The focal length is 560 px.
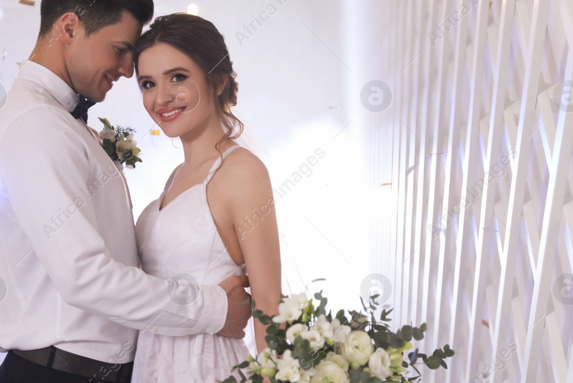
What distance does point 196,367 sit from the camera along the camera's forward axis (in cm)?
145

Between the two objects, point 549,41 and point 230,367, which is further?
point 230,367

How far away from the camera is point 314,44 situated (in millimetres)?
4863

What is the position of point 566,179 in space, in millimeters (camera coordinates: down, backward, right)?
(-21, -937, 470)

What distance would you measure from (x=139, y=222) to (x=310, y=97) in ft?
11.0

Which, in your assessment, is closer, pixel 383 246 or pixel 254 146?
pixel 254 146

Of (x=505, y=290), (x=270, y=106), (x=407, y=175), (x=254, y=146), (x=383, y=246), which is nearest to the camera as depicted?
(x=505, y=290)

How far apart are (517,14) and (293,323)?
2.57ft

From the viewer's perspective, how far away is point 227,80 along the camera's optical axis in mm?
1822

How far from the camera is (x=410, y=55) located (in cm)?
223

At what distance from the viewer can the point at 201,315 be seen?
1.41m

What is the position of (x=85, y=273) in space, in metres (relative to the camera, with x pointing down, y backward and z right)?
(0.19, -1.28, -0.47)

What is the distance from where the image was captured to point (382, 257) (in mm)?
3130

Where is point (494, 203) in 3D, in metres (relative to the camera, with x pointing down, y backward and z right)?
(0.03, -1.33, 0.50)

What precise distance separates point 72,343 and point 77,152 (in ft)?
1.60

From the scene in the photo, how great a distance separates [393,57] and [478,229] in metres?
1.46

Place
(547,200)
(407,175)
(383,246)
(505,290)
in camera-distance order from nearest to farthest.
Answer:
(547,200)
(505,290)
(407,175)
(383,246)

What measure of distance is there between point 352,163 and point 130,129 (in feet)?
9.52

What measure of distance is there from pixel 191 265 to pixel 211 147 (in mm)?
392

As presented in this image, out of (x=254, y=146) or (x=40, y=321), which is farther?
(x=254, y=146)

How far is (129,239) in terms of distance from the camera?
5.22 feet

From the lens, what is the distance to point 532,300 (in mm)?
1034

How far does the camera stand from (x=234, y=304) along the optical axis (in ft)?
4.89
